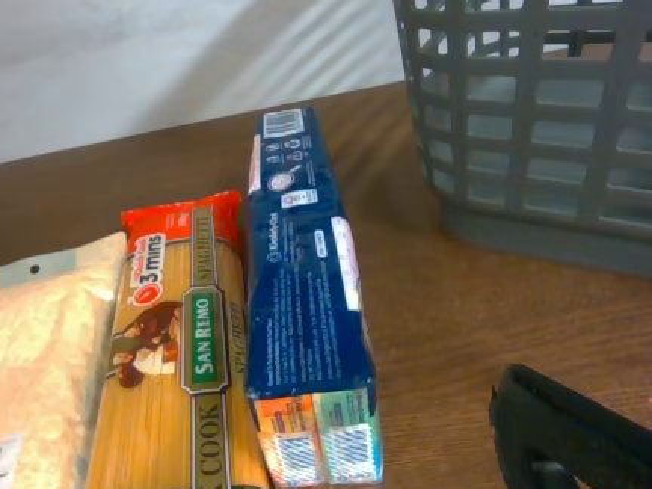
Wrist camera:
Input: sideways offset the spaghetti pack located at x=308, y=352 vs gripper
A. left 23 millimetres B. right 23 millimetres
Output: B
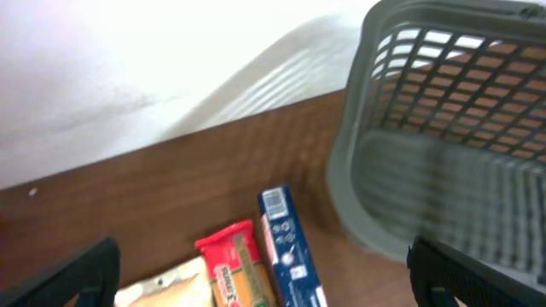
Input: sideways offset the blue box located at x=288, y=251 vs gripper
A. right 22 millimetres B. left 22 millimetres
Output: A
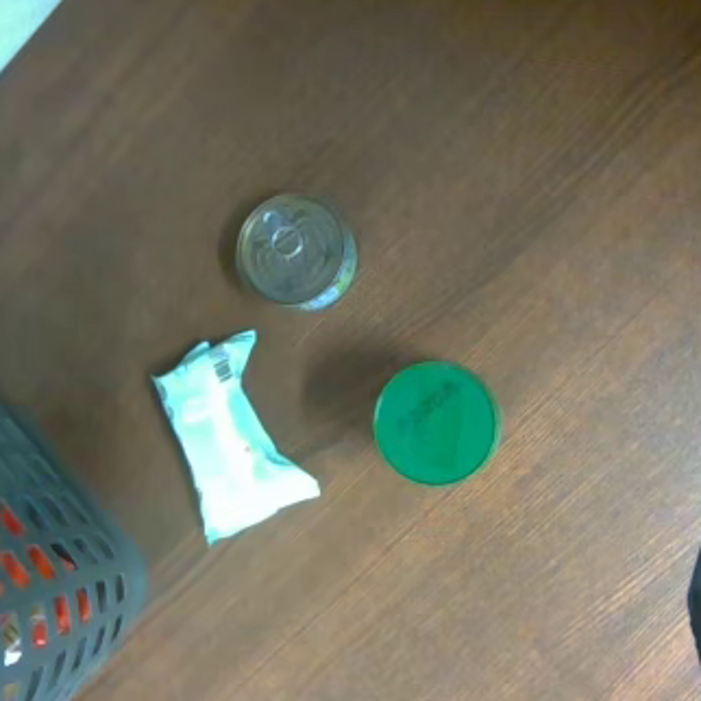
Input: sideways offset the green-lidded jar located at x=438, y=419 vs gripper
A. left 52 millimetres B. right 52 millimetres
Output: B
